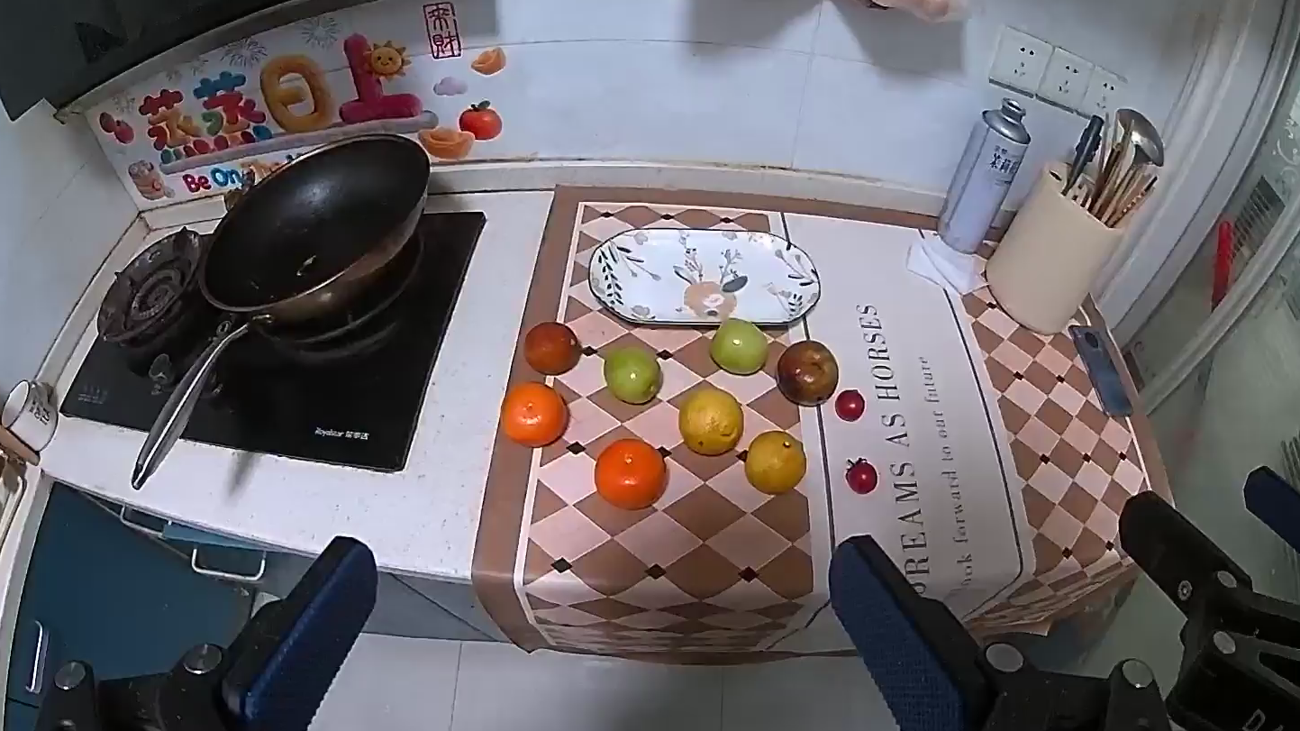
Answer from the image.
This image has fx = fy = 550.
the checked mat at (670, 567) camera depth (mm)	445
the empty patterned plate measured length (mm)	280
distance between the empty patterned plate at (704, 277) and the checked mat (mm)	350
d(the utensil holder at (1058, 262), the stove at (282, 387)) (mm)	964
